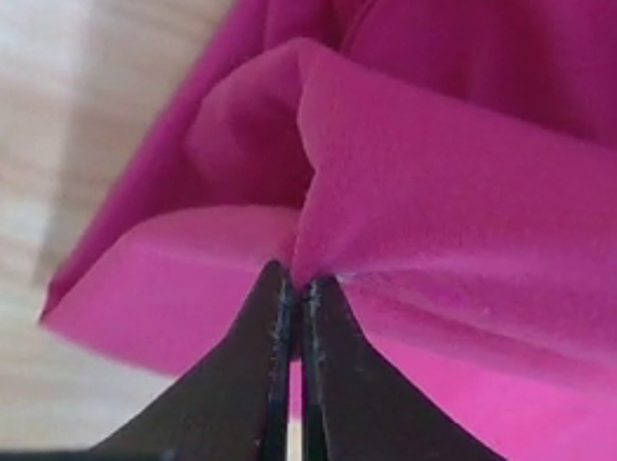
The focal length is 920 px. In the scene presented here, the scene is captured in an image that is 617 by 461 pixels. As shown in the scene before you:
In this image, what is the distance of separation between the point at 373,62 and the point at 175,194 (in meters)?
0.071

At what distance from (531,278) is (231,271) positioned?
104 mm

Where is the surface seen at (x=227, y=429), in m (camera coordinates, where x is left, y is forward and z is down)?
(0.007, 0.084, 0.018)

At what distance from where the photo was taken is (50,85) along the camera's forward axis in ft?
0.826

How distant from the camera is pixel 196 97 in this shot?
0.255m

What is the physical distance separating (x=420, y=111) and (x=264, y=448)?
9.9cm

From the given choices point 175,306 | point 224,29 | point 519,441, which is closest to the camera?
point 224,29

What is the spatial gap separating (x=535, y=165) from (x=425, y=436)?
10.0 cm

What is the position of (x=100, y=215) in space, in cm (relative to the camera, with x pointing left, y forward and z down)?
(6.2, 27.5, -0.5)

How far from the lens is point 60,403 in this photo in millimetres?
319

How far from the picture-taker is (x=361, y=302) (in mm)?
171

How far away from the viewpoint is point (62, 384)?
314mm

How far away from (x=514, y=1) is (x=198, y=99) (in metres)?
0.090

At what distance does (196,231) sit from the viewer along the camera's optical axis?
250 millimetres

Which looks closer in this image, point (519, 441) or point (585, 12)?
point (585, 12)

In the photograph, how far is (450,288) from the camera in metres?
0.171

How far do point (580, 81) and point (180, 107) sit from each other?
4.45 inches

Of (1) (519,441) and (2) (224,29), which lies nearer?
(2) (224,29)

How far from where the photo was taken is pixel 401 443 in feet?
0.265

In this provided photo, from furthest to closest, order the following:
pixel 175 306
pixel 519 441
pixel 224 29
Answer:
pixel 519 441
pixel 175 306
pixel 224 29

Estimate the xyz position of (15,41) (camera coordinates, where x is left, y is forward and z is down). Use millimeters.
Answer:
(79, 243, -51)

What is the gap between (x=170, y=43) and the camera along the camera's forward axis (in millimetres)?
249
